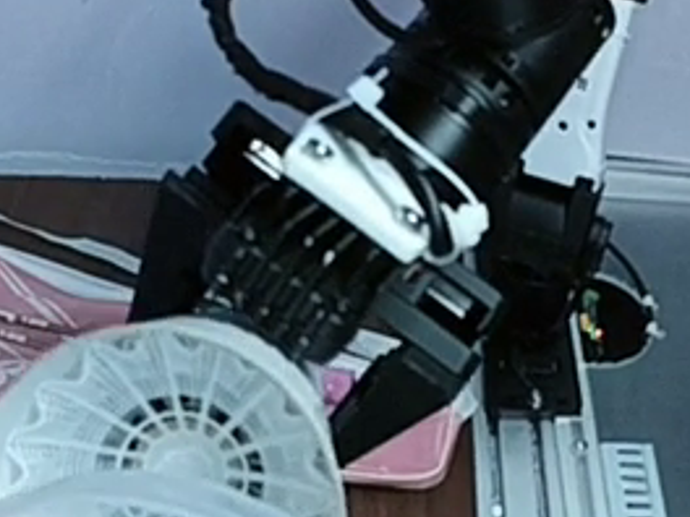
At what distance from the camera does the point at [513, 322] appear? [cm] 63.5 centimeters
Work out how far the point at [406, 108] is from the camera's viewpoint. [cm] 26.1 centimeters
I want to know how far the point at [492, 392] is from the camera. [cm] 61.5 centimeters
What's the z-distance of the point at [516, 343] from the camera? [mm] 637 millimeters
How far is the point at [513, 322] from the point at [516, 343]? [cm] 1.6 centimeters
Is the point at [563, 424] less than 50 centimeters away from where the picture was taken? No
